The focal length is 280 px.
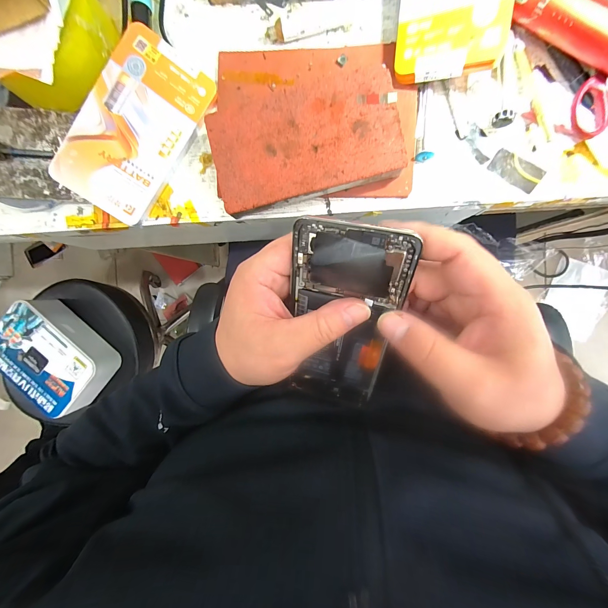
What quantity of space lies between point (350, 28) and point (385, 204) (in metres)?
0.183

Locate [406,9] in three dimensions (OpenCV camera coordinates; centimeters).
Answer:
(9.3, -26.8, 25.2)

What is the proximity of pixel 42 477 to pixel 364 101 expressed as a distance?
437mm

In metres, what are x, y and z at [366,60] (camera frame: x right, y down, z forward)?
(0.062, -0.243, 0.277)

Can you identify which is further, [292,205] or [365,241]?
[292,205]

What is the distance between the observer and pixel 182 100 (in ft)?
0.909

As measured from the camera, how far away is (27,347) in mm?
573

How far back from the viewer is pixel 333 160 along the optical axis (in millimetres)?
258

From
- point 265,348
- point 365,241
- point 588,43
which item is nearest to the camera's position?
point 365,241

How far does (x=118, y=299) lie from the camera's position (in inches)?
24.78

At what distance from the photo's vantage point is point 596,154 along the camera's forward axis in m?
0.267

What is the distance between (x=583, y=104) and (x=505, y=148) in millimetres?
73

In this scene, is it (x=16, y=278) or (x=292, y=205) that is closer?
(x=292, y=205)

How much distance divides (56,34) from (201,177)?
0.524 ft

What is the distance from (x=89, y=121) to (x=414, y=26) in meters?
0.317

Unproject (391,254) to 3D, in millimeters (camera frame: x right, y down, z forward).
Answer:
(50, -28, 159)

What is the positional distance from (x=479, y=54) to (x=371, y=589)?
0.380m

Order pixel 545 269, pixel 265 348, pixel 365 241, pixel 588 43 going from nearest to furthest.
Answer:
1. pixel 365 241
2. pixel 265 348
3. pixel 588 43
4. pixel 545 269

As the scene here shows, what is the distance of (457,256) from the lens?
15.1cm

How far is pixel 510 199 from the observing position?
282 millimetres

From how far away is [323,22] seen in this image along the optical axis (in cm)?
28.0

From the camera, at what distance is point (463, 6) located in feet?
0.782

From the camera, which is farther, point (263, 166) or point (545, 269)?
point (545, 269)
